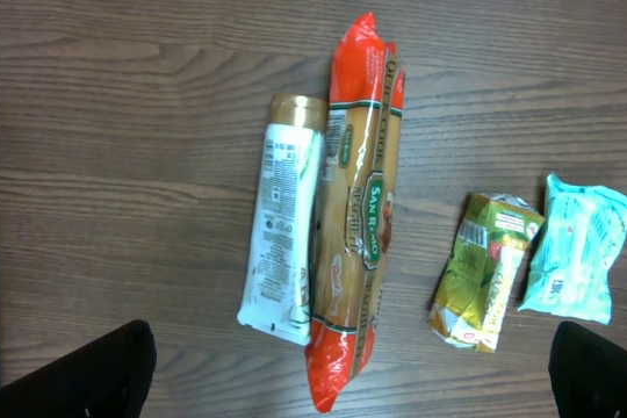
Along the approach axis only, how far from the fingertips to the teal packet?
[A] 3.6 cm
[B] 6.7 cm
[C] 22.8 cm
[D] 12.3 cm
C
Test item: indicate whether the teal packet is located left or right of the gripper.
[A] left
[B] right
B
